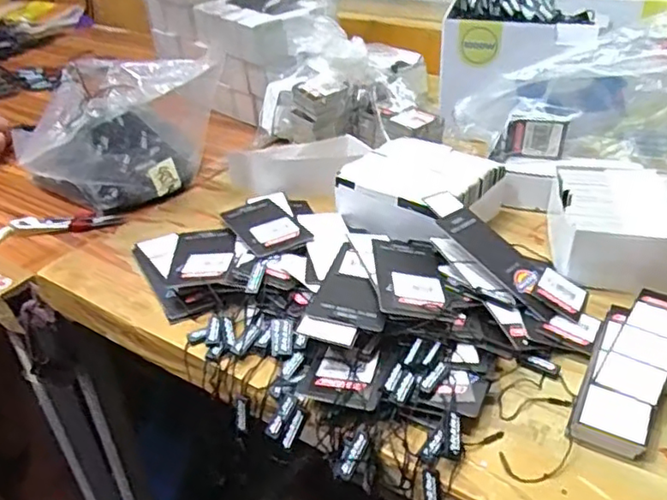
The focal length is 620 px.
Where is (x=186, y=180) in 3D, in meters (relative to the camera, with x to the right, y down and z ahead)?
(-0.150, -0.071, 0.640)

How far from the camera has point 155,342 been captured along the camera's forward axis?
1.474 feet

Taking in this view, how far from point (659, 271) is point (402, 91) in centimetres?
31.2

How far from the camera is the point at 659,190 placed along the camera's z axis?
1.601 feet

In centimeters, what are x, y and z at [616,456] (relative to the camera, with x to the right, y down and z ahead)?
(15.9, 11.6, 34.1)

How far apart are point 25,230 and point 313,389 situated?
1.207ft

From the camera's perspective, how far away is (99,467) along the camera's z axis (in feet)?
2.135

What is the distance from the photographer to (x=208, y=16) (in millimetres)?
728

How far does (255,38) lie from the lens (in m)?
0.690

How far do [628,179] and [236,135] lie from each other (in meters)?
0.465

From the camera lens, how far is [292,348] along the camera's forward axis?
0.412 m

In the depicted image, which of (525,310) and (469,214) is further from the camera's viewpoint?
(469,214)

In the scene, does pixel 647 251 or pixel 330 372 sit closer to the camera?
pixel 330 372

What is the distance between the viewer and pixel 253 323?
0.437 meters

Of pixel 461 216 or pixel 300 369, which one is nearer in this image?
pixel 300 369

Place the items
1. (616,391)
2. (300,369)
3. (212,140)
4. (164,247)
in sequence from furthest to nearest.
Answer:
1. (212,140)
2. (164,247)
3. (300,369)
4. (616,391)

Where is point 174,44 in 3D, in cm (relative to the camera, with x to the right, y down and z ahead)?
(-21.6, -27.9, 85.4)

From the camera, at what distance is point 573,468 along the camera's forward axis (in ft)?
1.101

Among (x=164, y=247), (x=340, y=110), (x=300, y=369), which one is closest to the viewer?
(x=300, y=369)

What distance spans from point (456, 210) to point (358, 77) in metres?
0.237

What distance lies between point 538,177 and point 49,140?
1.396ft

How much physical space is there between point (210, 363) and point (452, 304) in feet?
0.552

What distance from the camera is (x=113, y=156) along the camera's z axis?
2.039 ft
